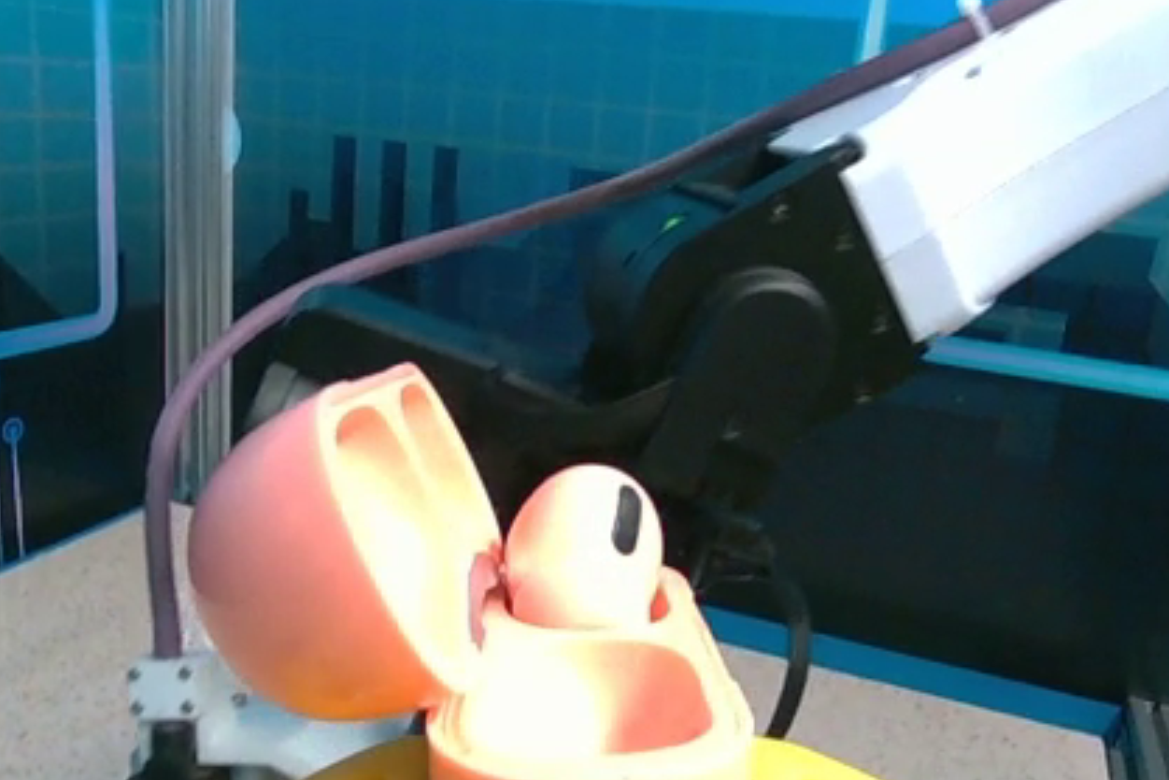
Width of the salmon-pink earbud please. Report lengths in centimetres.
1.3 cm
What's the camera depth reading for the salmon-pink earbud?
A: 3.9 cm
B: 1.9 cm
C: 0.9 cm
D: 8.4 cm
D
